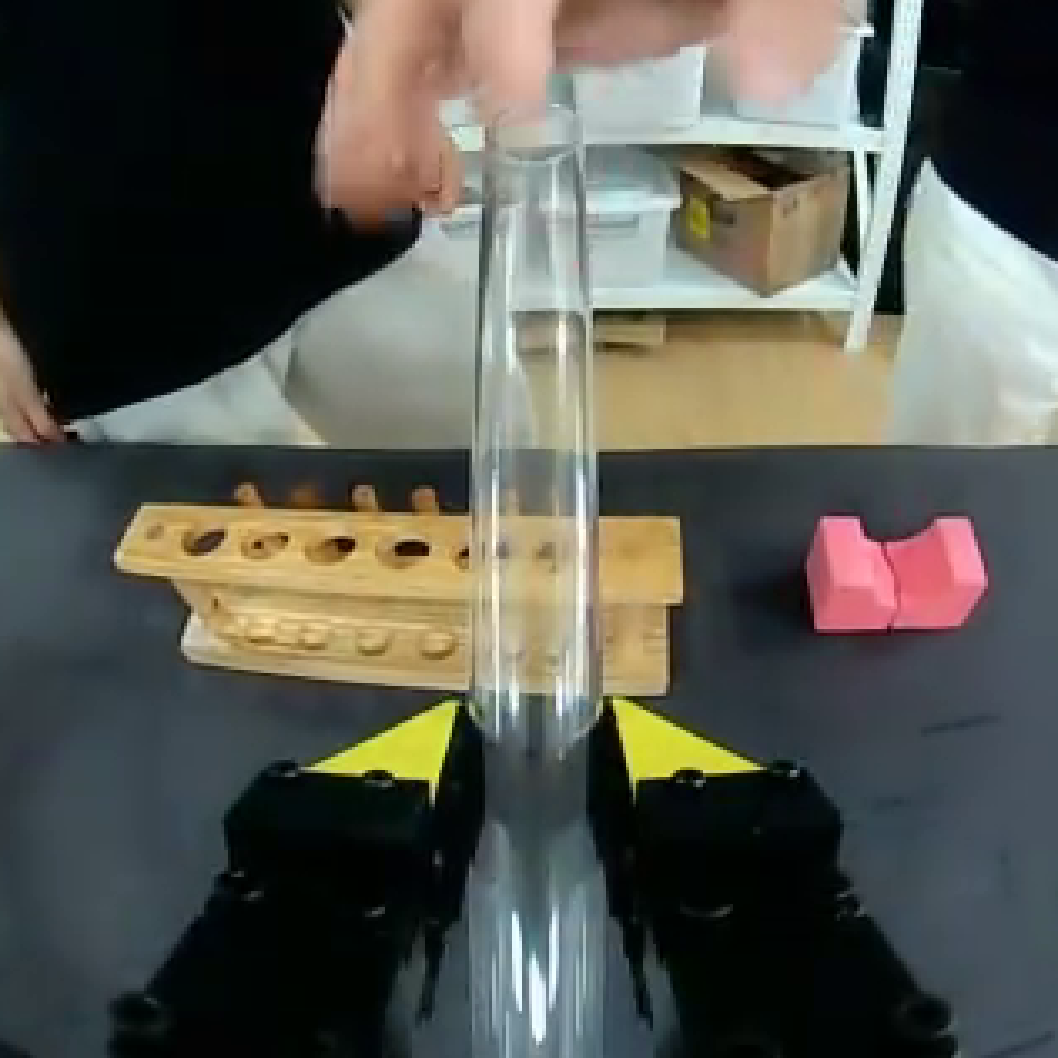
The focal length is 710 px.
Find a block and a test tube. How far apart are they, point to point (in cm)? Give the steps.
Block: pixel (848, 574), depth ≈ 29.9 cm
Test tube: pixel (537, 902), depth ≈ 9.1 cm
Gap in the image plane ≈ 13.5 cm
Depth gap = 29.9 − 9.1 = 20.8 cm
Total distance = √(gap in the image plane² + depth gap²) = √(13.5² + 20.8²) = 24.8 cm
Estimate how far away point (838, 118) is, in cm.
126.4
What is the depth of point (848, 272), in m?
1.656
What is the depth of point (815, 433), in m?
1.489
